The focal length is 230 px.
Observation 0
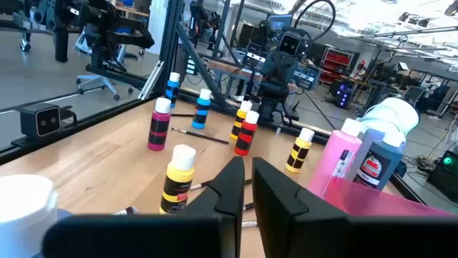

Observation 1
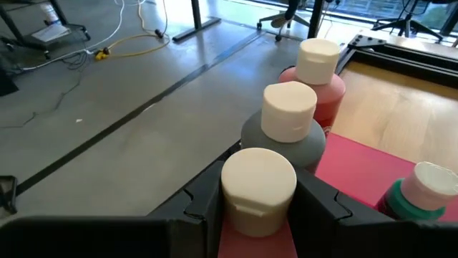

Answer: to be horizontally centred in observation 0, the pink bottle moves left.
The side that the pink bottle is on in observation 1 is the right.
